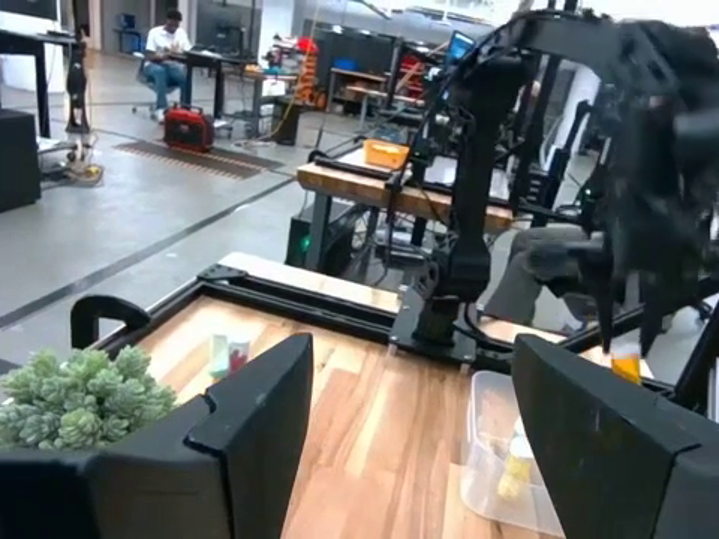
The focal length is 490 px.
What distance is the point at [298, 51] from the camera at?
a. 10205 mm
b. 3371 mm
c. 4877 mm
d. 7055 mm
c
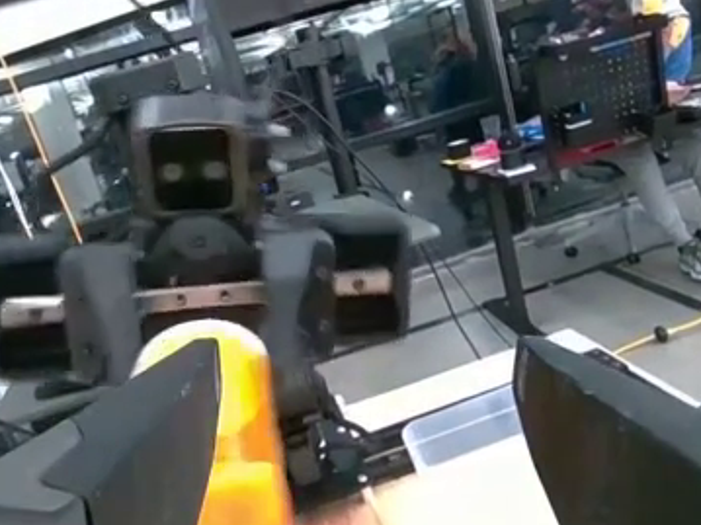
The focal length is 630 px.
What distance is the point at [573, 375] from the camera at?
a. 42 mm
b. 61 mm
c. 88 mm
c
